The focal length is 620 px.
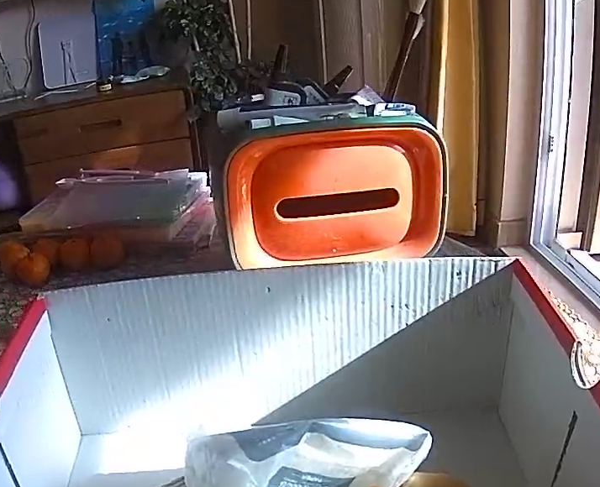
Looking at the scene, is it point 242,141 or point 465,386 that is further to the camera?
point 242,141

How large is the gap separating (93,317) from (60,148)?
1.55 meters

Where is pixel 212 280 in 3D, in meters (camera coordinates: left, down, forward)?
(0.048, 0.020, 0.345)

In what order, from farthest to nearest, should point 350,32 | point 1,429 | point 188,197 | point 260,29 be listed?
point 260,29
point 350,32
point 188,197
point 1,429

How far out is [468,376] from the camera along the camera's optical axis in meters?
0.37

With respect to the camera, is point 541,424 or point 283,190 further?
point 283,190

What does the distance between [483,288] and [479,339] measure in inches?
1.34

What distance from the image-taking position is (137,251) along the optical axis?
2.077ft

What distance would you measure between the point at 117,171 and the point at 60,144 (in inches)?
44.72

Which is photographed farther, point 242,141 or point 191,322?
point 242,141

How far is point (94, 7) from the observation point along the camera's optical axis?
1.92 m

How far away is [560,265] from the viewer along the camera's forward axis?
1638mm

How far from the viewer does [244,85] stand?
1.79m

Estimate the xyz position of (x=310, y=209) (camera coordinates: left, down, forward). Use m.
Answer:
(-0.009, -0.028, 0.514)

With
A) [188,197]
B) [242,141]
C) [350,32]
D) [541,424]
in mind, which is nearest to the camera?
[541,424]

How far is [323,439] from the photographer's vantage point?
25.6 cm

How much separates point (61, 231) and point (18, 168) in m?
1.30

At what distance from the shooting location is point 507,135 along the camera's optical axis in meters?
1.62

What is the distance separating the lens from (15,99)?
188.3 cm

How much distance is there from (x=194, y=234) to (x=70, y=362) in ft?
0.99

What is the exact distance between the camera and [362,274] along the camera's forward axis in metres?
0.35

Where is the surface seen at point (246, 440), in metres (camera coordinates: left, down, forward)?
(0.022, 0.082, 0.252)

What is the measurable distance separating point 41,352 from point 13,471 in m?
0.08
